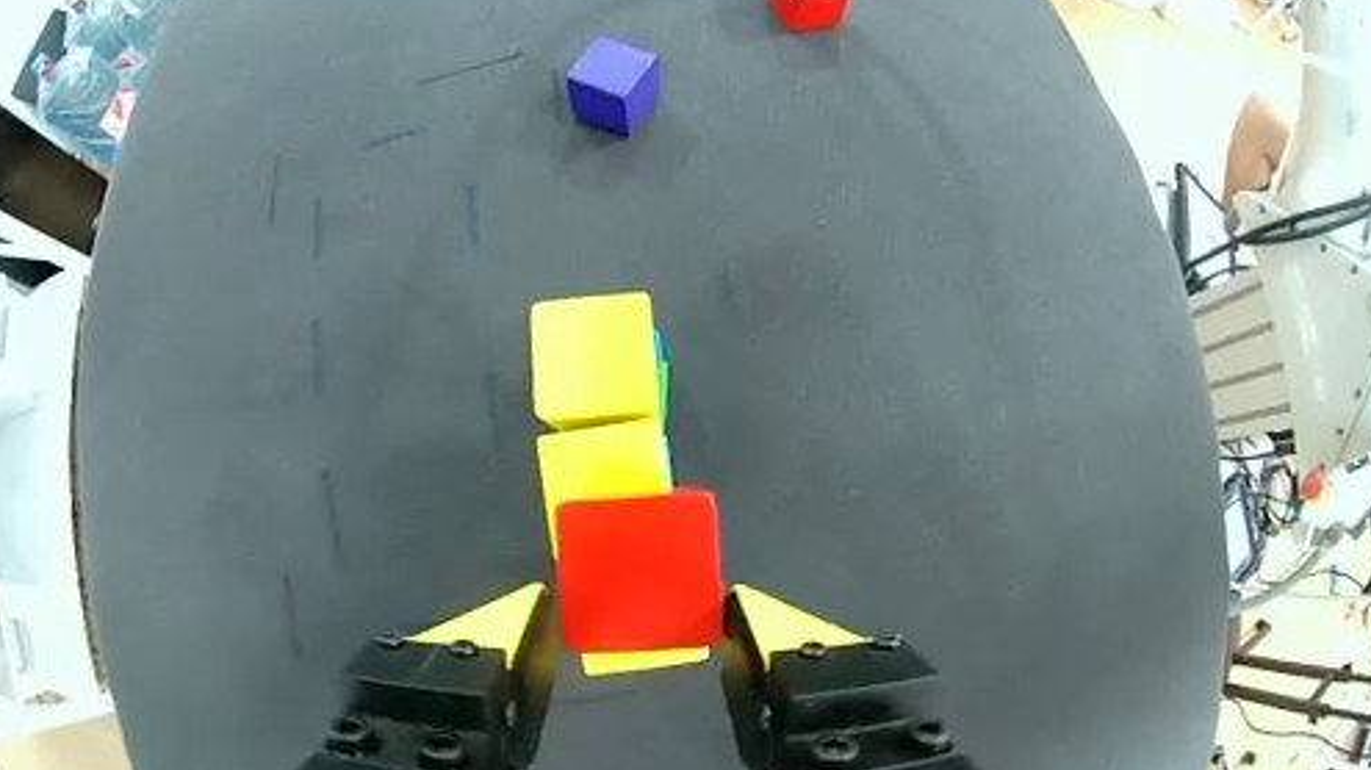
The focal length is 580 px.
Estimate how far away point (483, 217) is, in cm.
25.0
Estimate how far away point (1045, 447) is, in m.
0.214
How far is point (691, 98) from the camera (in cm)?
25.7
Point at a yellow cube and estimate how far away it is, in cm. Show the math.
Pixel: (594, 353)
Endpoints: (587, 296), (600, 423)
Size in the image = √((600 - 587)² + (423 - 296)²) = 128 px
Real size ≈ 3.2 cm
Distance = focal length × real size / size in the image = 580 × 3.2 / 128 = 14.5 cm
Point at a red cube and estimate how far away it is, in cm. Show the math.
Pixel: (638, 566)
Endpoints: (557, 577), (717, 566)
Size in the image = √((717 - 557)² + (577 - 566)²) = 160 px
Real size ≈ 3.0 cm
Distance = focal length × real size / size in the image = 580 × 3.0 / 160 = 10.9 cm
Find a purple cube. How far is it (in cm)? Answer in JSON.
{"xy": [613, 81], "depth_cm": 22.7}
